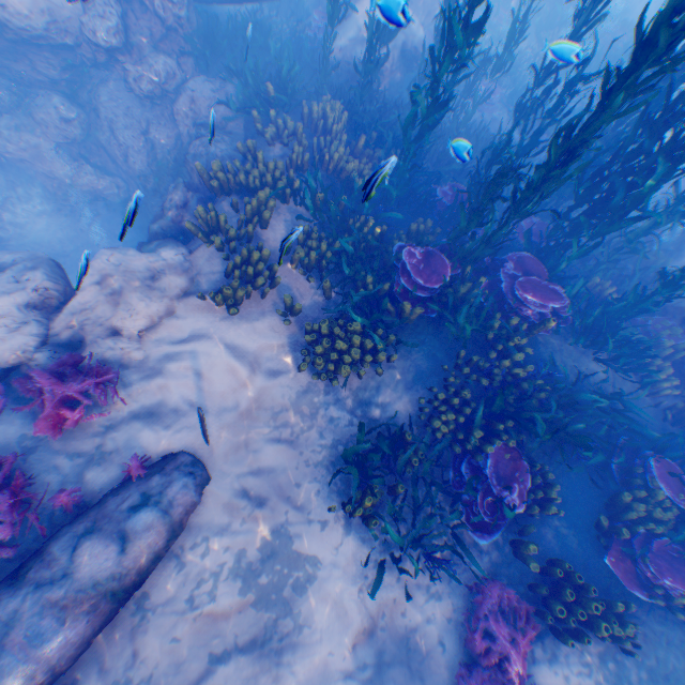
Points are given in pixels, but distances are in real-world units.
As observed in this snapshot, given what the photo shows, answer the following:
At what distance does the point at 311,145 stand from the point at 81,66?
8511 mm

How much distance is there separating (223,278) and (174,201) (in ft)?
9.36

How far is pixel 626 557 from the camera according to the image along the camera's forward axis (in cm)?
585

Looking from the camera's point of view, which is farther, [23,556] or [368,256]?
[368,256]

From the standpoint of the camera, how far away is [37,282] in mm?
6129

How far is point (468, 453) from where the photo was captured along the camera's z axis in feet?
21.3

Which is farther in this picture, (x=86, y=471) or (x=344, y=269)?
(x=344, y=269)

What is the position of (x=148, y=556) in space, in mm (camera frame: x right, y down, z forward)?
(-2707, 2976, 4773)

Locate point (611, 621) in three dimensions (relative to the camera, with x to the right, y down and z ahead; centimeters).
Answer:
(413, 428, 525)

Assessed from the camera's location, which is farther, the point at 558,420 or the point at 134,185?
the point at 134,185

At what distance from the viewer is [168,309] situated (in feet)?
20.7

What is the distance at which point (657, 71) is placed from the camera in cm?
418

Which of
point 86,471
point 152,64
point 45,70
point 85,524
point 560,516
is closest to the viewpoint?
point 85,524

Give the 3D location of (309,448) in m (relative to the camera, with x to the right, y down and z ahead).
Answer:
(-0.61, 1.98, 6.36)

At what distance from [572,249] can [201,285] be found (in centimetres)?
752

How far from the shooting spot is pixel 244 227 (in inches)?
287

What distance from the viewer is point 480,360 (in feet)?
22.0

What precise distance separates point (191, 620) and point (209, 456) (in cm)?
218

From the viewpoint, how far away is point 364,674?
16.3 feet

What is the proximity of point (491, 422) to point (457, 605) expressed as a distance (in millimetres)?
3072

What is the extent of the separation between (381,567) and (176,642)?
119 inches

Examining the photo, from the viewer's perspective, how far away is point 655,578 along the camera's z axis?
559 centimetres

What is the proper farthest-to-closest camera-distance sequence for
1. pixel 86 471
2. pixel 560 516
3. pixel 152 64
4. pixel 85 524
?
pixel 152 64
pixel 560 516
pixel 86 471
pixel 85 524
